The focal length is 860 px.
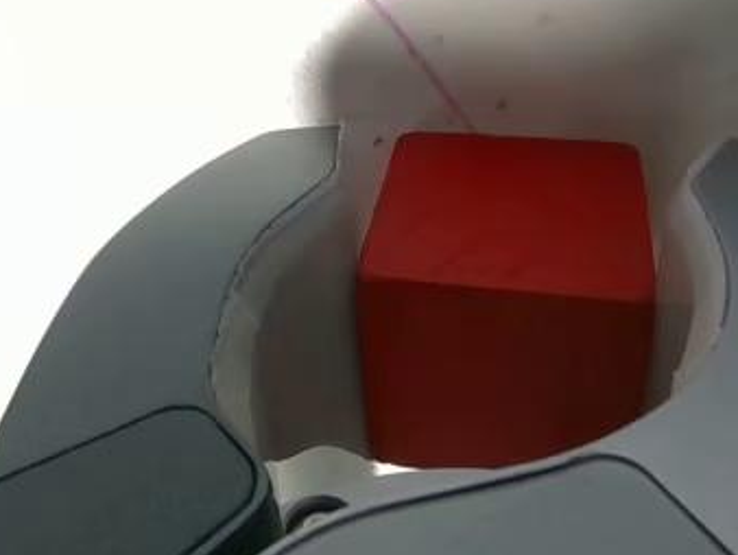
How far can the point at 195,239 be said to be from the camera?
0.096m

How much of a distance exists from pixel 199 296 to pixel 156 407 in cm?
1.5

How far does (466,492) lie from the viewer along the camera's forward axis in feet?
0.207

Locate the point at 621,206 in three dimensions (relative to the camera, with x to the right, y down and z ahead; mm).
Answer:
(35, -10, 120)

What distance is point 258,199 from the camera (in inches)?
4.01

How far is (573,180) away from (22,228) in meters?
0.118

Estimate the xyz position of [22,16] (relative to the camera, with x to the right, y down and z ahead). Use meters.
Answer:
(-0.062, -0.046, 0.147)

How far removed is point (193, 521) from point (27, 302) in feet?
0.473

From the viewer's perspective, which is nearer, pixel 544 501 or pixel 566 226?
pixel 544 501

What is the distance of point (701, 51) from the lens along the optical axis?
4.99 inches

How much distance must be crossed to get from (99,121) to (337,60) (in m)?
0.050

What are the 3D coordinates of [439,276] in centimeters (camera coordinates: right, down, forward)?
(0.9, 0.0, 11.0)

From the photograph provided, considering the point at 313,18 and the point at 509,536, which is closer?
the point at 509,536

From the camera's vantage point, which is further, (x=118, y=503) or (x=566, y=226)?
(x=566, y=226)

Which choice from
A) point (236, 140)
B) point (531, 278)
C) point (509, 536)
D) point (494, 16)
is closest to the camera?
point (509, 536)

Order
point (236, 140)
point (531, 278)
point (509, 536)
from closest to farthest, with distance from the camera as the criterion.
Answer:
point (509, 536) → point (531, 278) → point (236, 140)

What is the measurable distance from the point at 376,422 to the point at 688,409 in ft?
0.211

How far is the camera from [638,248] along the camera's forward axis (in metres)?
0.113

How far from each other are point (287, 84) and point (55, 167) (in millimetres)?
55

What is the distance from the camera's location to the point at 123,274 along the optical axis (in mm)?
93

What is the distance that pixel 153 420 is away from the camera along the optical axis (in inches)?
3.01

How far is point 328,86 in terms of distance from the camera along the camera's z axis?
0.144 meters

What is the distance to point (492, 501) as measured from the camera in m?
0.062
